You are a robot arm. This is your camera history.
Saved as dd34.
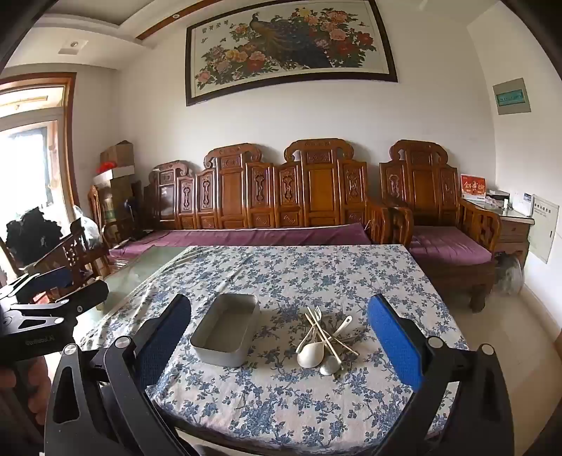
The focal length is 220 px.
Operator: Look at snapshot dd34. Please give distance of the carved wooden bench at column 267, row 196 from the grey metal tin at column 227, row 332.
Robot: About 1256 mm
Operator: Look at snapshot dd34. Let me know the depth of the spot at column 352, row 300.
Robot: About 581 mm
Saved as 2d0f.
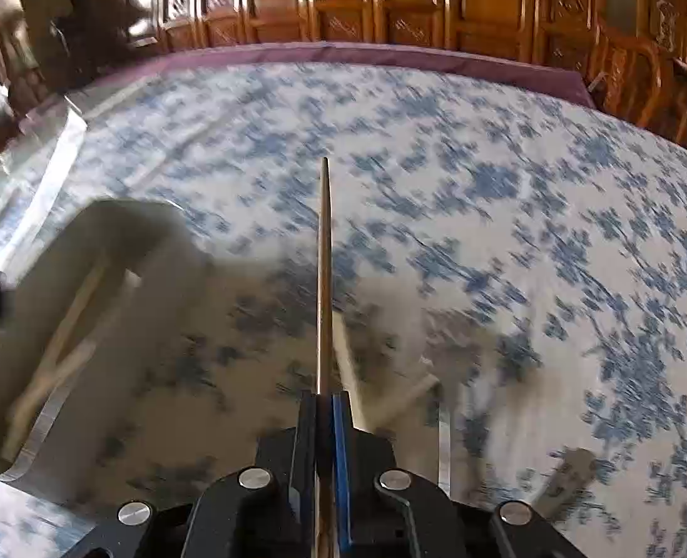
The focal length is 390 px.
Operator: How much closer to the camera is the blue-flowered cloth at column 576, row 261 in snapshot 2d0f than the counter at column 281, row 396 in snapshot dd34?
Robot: 66 mm
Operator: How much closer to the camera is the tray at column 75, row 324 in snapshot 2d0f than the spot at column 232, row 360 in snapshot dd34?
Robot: 145 mm
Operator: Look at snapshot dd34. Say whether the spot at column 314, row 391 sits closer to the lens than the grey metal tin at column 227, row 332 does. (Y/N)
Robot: Y
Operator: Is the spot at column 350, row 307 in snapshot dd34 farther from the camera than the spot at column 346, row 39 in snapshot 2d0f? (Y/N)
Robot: N
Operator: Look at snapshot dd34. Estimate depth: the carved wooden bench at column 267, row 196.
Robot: About 1631 mm
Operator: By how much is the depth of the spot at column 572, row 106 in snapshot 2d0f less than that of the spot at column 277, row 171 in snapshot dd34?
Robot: 1134 mm
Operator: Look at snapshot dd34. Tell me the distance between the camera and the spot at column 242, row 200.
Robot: About 1678 mm
